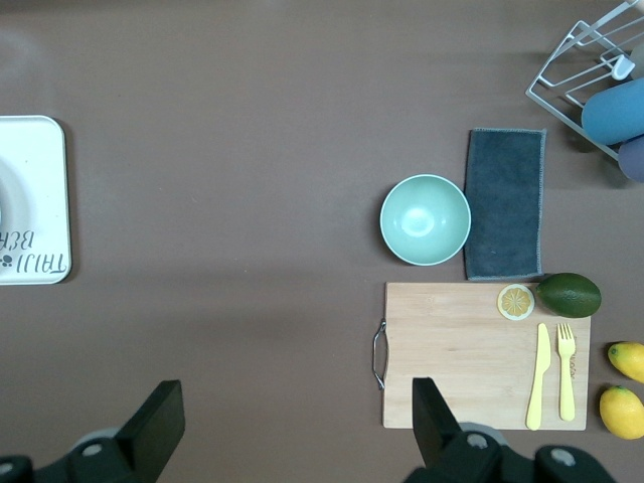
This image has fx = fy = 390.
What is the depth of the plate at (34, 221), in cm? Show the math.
Actual size ≈ 26.6 cm
Edge pixels: (35, 116), (35, 284)
Apparent size = 284 − 116 = 168 px
Depth = focal length × actual size ÷ apparent size = 390 × 26.6 ÷ 168 = 61.8 cm
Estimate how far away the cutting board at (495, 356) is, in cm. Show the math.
Actual size ≈ 32.0 cm
Edge pixels: (388, 354), (587, 358)
Apparent size = √((587 − 388)² + (358 − 354)²) = 199 px
Depth = focal length × actual size ÷ apparent size = 390 × 32.0 ÷ 199 = 62.7 cm
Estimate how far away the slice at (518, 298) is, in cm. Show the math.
Actual size ≈ 5.7 cm
Edge pixels: (503, 315), (528, 289)
Apparent size = √((528 − 503)² + (315 − 289)²) = 36 px
Depth = focal length × actual size ÷ apparent size = 390 × 5.7 ÷ 36 = 61.8 cm
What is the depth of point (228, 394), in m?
0.632
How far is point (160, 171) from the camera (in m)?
0.614
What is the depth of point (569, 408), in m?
0.617
